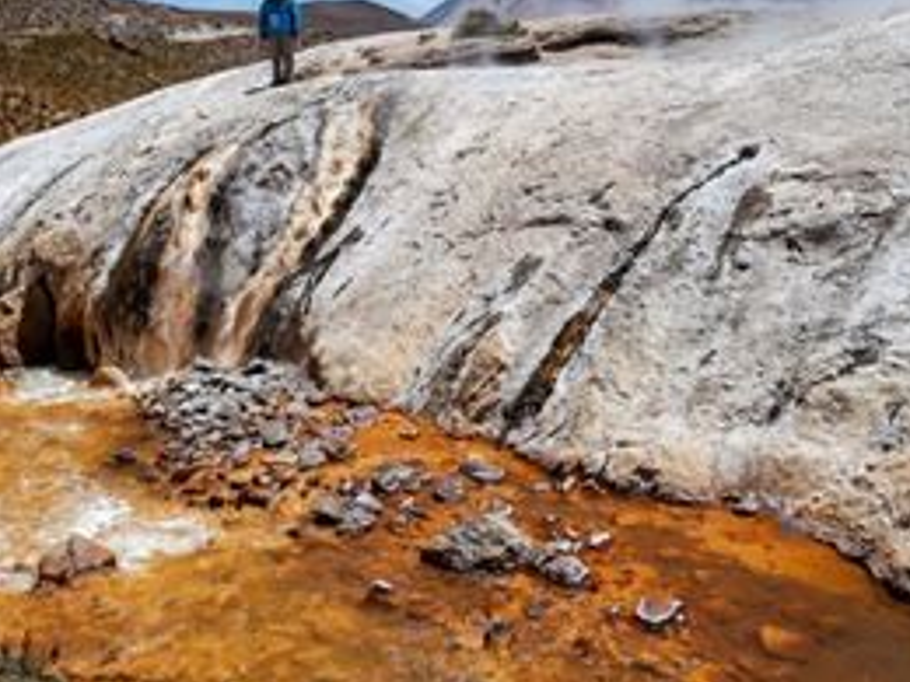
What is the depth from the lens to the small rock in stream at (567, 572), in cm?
776.4
